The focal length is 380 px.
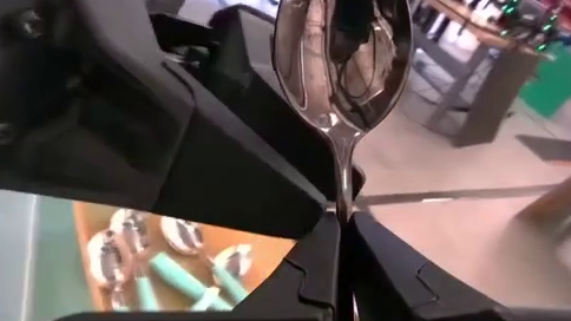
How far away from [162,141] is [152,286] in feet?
1.052

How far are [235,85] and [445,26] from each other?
3690mm

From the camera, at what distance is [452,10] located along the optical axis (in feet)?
9.784

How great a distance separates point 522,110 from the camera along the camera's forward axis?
174.08 inches

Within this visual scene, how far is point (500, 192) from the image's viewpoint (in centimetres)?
268.6

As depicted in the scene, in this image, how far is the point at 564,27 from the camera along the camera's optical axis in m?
4.038

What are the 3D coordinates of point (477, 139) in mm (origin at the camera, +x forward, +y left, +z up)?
(3210, -1661, 179)

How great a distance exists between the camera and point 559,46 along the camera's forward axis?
3982mm

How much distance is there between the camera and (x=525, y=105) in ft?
14.592

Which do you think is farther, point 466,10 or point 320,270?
point 466,10

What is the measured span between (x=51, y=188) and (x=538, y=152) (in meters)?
4.281

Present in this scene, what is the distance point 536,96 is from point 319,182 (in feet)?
16.968

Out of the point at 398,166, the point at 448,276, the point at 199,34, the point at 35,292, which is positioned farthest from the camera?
the point at 398,166

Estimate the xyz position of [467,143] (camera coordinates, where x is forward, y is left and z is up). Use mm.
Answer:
(3185, -1563, 147)

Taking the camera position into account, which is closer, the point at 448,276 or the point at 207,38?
the point at 448,276

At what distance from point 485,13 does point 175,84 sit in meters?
3.786

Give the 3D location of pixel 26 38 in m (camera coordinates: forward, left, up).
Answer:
(0.081, 0.051, 0.024)

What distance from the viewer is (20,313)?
32.8cm

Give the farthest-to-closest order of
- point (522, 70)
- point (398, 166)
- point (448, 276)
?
1. point (522, 70)
2. point (398, 166)
3. point (448, 276)

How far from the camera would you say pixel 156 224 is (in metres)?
0.425

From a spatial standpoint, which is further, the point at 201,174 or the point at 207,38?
the point at 207,38

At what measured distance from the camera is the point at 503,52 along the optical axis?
2.760 meters

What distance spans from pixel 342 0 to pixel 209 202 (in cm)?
6.5
